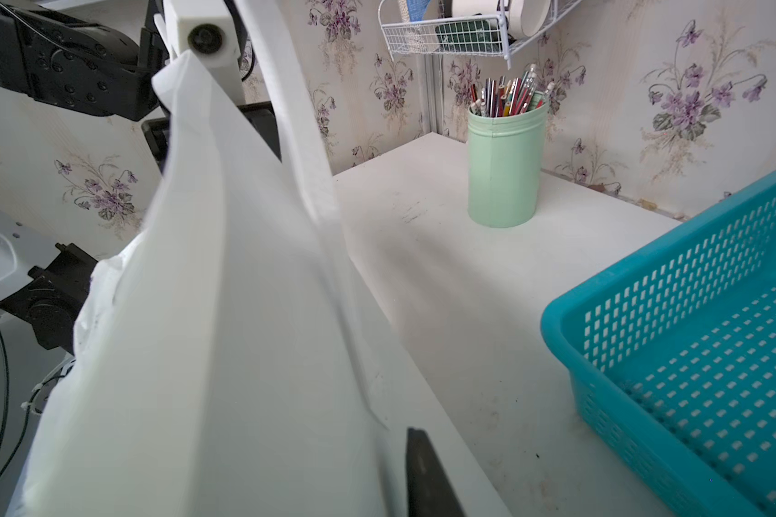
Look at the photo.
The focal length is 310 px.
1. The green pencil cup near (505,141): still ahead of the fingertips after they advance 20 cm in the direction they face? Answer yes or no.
yes
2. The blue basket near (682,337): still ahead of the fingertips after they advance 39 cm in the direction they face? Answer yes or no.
no
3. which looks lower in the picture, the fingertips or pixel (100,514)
pixel (100,514)
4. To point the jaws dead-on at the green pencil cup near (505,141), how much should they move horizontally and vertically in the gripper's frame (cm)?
right by 16.1 cm; up by 5.1 cm
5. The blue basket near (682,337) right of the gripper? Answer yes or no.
yes
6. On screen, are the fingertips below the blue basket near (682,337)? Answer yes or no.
yes
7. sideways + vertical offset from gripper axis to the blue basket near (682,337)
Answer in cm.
right by 29.4 cm; down by 10.0 cm
